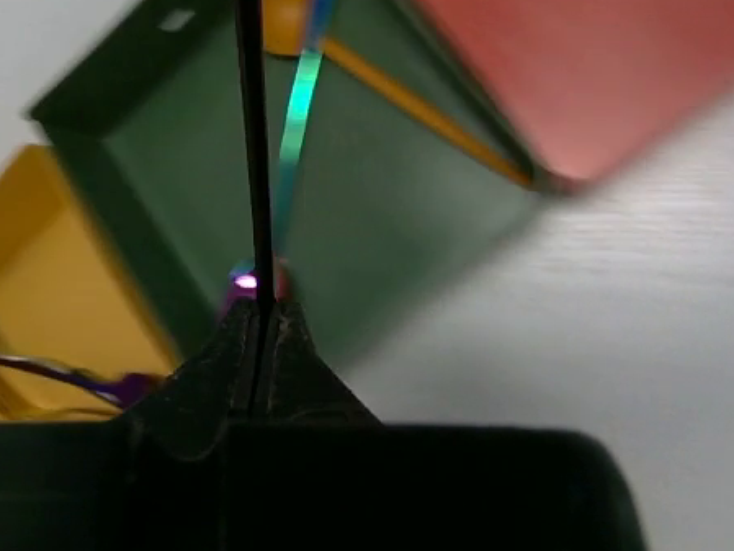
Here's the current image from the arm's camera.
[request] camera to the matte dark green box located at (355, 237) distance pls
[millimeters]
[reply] roughly 335 millimeters
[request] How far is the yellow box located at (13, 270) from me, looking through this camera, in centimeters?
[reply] roughly 39.6 centimeters
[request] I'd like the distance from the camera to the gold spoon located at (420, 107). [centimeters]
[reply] roughly 32.0 centimeters
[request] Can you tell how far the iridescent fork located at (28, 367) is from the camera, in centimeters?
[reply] roughly 38.8 centimeters
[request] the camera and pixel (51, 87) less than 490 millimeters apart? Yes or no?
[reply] yes
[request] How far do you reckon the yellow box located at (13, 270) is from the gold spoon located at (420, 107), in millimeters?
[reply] roughly 280 millimeters
